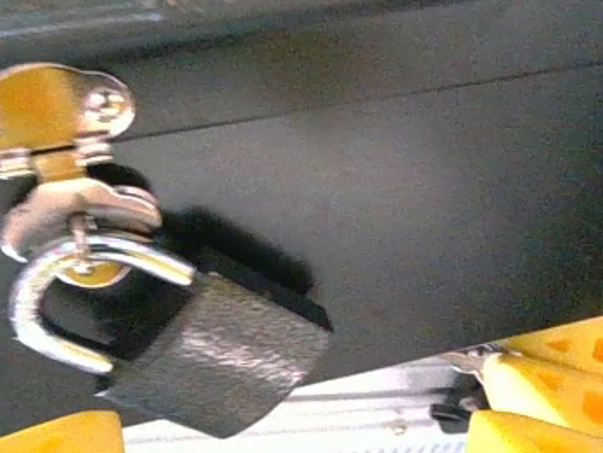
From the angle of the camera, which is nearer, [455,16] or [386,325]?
[455,16]

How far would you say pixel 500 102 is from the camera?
108 millimetres

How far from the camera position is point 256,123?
3.92 inches

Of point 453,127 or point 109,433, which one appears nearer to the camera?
point 109,433

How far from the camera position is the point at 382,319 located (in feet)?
0.445

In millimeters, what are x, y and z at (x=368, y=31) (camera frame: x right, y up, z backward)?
(9, 27, -94)

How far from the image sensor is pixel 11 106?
0.087m

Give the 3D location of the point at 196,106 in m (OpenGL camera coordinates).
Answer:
(-0.015, 0.017, -0.095)

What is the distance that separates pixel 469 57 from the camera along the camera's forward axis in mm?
100

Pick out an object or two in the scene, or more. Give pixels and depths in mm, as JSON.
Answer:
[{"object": "hasp", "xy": [44, 108], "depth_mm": 88}, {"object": "box", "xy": [474, 170], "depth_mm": 116}, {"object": "padlock", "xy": [213, 351], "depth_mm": 112}]

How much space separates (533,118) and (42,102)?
0.251 ft

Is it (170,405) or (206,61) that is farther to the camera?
(170,405)

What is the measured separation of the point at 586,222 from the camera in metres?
0.133

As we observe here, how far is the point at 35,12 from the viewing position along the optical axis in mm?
92

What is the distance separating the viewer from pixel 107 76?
8.8cm

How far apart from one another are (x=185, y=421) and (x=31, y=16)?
72 millimetres

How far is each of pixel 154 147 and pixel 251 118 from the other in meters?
0.015

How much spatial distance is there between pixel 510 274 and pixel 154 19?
8.6 cm
